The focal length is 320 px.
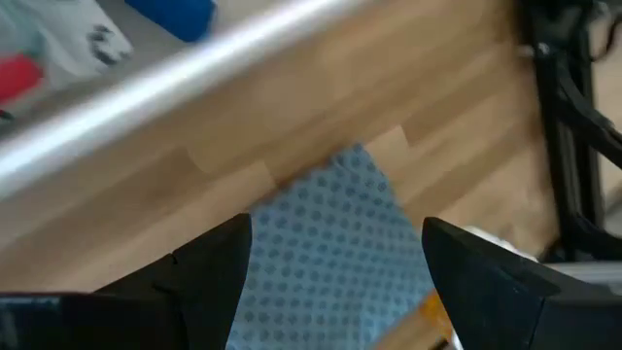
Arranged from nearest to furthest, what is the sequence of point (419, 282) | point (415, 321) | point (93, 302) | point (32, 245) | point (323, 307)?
point (93, 302) < point (32, 245) < point (323, 307) < point (419, 282) < point (415, 321)

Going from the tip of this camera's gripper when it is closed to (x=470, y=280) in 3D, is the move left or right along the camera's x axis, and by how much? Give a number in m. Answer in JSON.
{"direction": "right", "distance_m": 0.030}

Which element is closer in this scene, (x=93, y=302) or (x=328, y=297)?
(x=93, y=302)

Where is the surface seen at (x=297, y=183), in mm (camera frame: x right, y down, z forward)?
(-13, 5, 277)

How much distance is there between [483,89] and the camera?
0.361 m

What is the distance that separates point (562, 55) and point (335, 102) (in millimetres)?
288

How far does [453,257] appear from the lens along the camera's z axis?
8.7 centimetres

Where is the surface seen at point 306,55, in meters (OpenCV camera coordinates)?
(-0.006, -0.106, 0.273)

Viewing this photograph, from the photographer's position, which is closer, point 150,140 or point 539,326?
point 539,326

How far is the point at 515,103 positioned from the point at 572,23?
96mm

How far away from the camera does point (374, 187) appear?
0.296 metres

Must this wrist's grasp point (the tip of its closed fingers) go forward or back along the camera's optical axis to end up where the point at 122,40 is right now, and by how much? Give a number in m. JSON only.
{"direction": "forward", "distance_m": 0.075}

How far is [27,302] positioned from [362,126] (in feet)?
0.968

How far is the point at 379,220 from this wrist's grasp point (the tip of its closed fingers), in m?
0.206

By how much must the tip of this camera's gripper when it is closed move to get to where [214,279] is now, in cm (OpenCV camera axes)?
(-3.4, 0.5, -3.4)

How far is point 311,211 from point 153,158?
0.445 ft

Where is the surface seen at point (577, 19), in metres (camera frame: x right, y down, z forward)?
(0.290, -0.173, 0.341)

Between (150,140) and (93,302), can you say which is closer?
(93,302)

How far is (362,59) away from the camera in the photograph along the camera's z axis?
0.965ft

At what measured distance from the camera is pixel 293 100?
27.8 centimetres

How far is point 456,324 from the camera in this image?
8.7 cm

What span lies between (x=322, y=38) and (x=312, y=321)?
0.860 feet

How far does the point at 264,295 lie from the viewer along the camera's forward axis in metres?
0.279

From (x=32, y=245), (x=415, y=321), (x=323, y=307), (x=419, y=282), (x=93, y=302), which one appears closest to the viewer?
(x=93, y=302)

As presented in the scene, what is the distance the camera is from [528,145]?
416 millimetres

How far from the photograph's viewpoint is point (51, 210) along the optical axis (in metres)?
0.227

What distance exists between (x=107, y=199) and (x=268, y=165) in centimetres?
12.9
